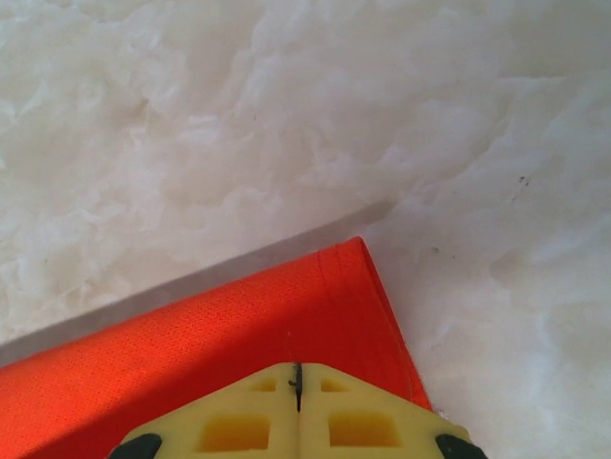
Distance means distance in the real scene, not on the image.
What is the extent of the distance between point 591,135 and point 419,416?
13.1 centimetres

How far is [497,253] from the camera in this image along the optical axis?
157 mm

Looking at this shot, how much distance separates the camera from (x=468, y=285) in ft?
0.520

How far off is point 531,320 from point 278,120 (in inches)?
4.77

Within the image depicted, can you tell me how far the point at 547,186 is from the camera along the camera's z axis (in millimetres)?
154

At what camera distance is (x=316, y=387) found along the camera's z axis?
0.080 meters

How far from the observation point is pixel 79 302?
0.653 feet

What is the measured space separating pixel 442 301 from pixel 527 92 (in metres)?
0.081

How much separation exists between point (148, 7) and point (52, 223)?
11.2 cm

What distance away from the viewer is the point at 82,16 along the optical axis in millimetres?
208

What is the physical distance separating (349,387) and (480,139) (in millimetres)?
116

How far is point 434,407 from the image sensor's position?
0.522 ft

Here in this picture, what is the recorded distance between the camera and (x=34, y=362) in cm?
19.0

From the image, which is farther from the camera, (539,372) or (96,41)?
(96,41)

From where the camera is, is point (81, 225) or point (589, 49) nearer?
point (589, 49)

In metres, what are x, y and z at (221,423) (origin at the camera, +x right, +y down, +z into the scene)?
(-0.014, 0.032, 0.071)

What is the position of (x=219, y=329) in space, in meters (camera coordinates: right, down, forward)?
(-0.033, 0.038, 0.167)

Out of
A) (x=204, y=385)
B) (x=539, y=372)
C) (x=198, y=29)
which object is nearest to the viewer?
(x=539, y=372)

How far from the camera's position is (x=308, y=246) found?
174 millimetres

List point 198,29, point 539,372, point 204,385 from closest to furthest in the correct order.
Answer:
point 539,372
point 204,385
point 198,29

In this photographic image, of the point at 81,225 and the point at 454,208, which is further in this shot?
the point at 81,225

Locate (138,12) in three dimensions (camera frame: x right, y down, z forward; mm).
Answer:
(-78, -102, 200)

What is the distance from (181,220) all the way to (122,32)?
96 millimetres
